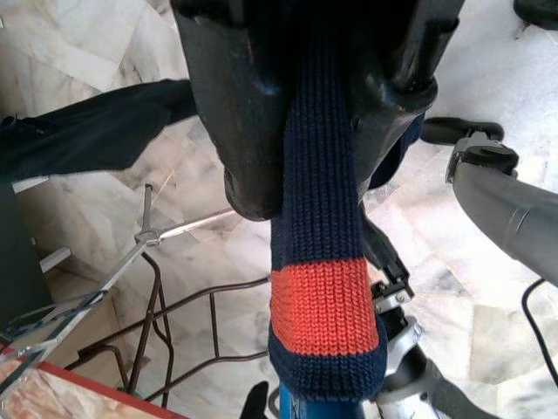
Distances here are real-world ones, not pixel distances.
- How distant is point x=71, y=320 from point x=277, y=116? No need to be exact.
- 0.81 m
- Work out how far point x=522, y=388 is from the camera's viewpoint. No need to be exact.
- 1.10 m
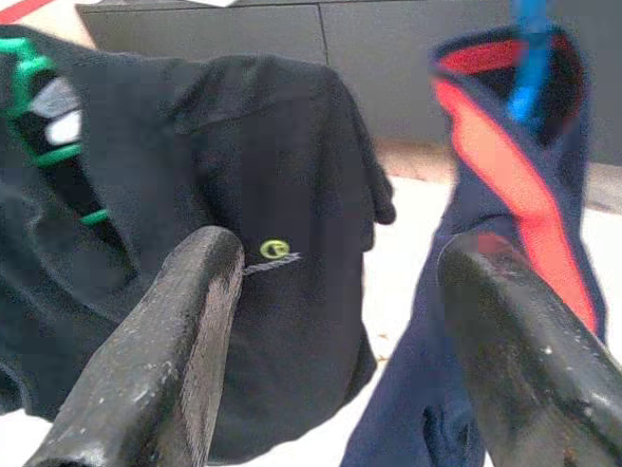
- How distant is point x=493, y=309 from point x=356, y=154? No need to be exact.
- 0.30 m
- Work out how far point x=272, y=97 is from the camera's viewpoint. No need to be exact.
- 0.28 m
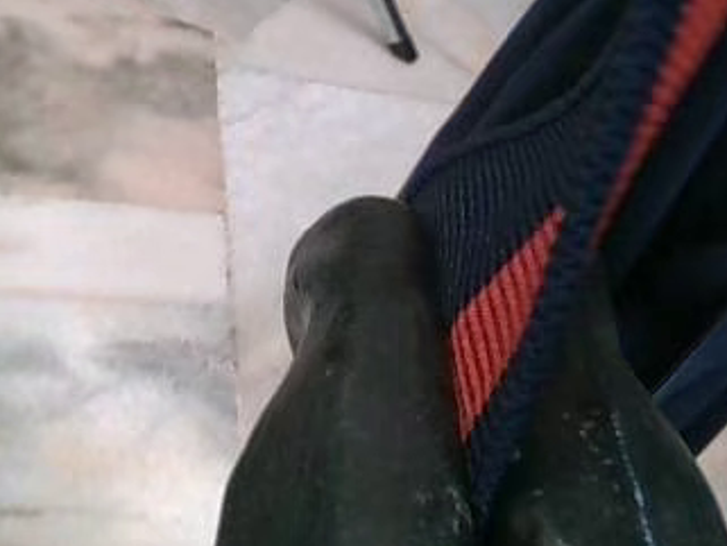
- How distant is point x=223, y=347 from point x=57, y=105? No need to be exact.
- 0.36 m
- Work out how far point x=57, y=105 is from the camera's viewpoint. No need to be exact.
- 1.00 m
